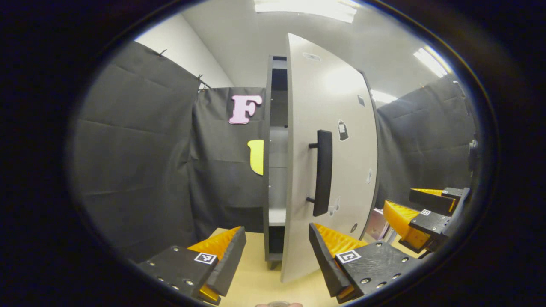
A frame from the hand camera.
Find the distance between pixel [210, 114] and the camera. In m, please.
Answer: roughly 1.12 metres
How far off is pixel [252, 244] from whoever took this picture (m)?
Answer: roughly 0.64 metres
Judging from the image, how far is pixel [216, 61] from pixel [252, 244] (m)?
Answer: roughly 3.35 metres
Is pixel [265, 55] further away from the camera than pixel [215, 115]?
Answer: yes
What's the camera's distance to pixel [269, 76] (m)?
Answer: roughly 0.39 metres
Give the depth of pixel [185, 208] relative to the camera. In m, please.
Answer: roughly 0.84 metres
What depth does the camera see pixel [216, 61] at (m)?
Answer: roughly 2.08 metres
